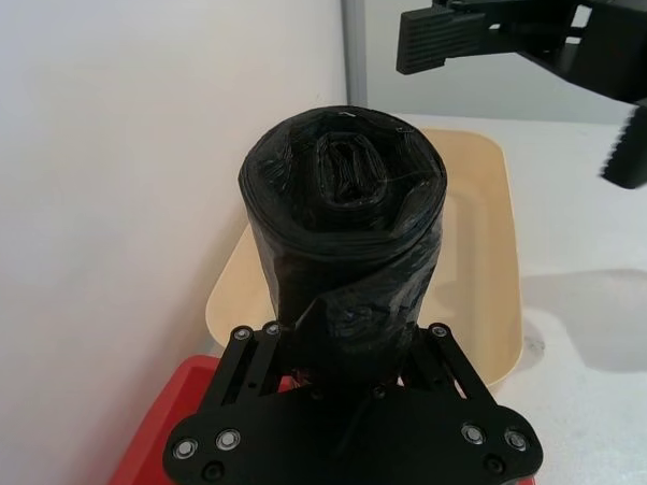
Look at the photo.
> Estimate the distance from the camera to the spot at column 219, row 181. (Unit: inches) A rough figure will do. Digits only.
17
> Which of the spot at column 149, row 286 and the spot at column 274, row 187 is at the greater distance from the camera?
spot at column 149, row 286
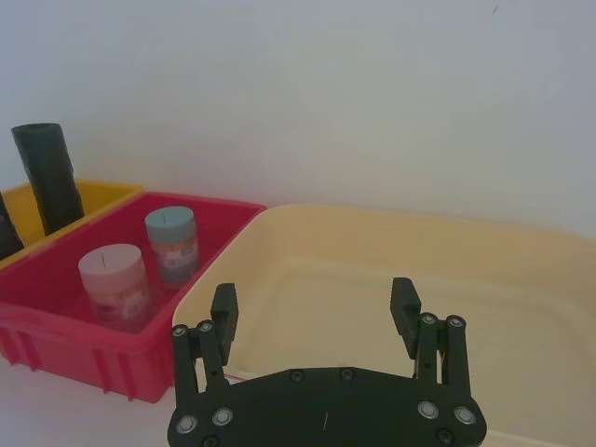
> Estimate the distance from the camera to the spot at column 308, row 92. (Unit: inches) A rough figure will do. Digits only.
16
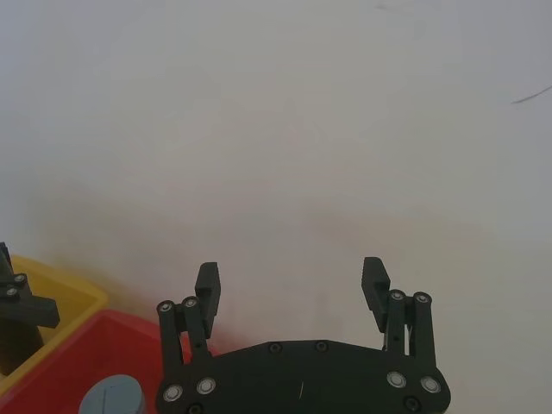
> Estimate the distance from the camera to the spot at column 222, row 363. (Unit: inches) A rough figure will do. Digits only.
4
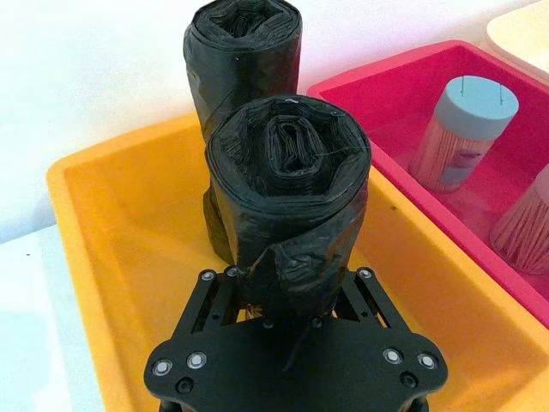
> Estimate the distance from the camera to the spot at column 147, row 383. (Unit: inches) A rough figure will do. Digits only.
4
